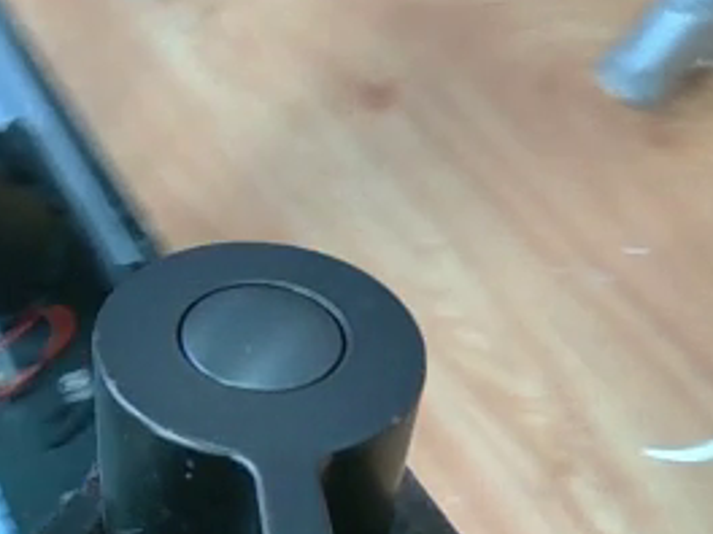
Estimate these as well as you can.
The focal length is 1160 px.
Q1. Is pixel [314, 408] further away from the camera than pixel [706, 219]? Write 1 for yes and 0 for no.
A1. 0

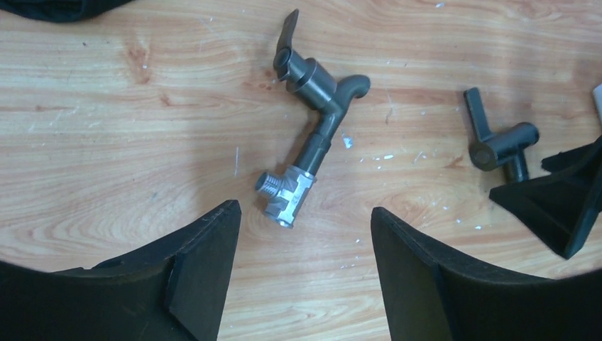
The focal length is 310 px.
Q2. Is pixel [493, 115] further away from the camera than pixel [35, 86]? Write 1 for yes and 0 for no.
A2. 1

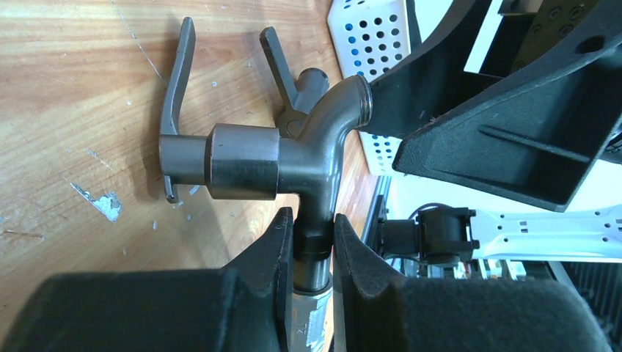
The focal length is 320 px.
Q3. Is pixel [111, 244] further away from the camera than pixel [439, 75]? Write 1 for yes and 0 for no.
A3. 0

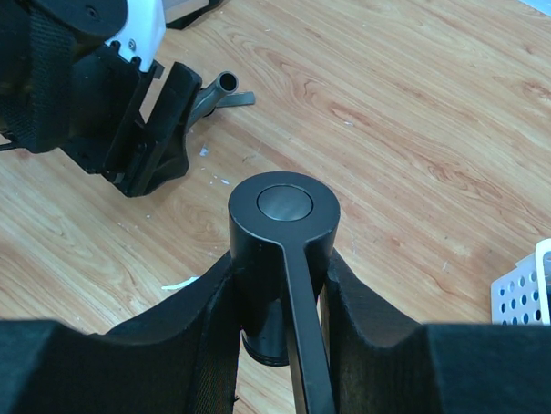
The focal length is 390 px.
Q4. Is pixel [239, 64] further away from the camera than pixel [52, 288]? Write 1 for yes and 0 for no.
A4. 1

